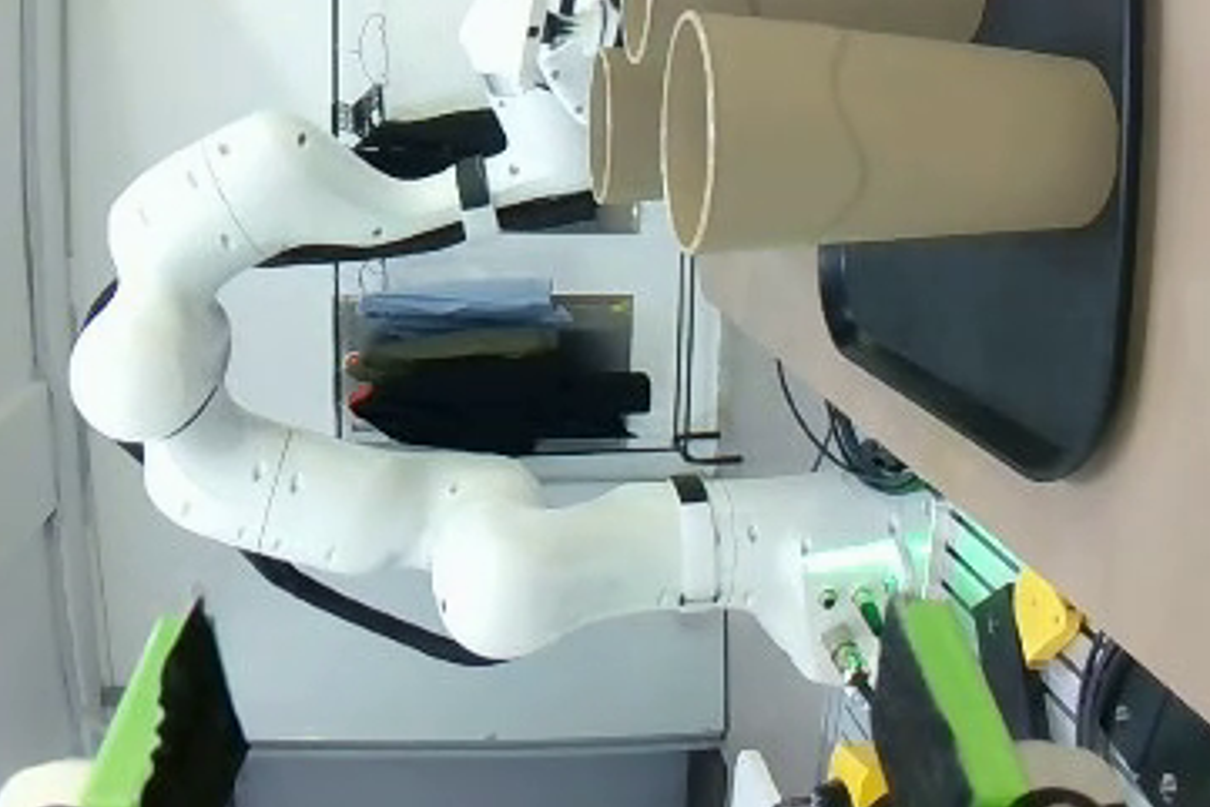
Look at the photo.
(1) The cup would end up on which side, right or left, if the picture were turned through 360°?
Solution: Right
(2) Which side should I shove the cup from, left or right, so it slides out of the frame across the more distant side edge?
Solution: Right
